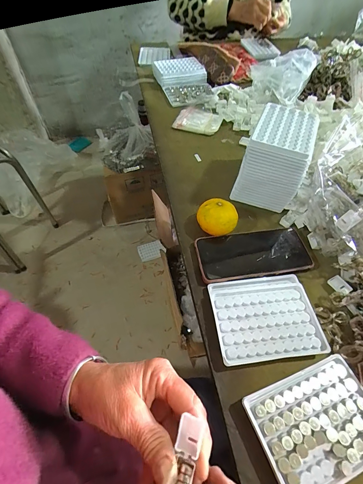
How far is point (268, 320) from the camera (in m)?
0.346
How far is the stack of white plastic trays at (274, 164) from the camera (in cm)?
46.1
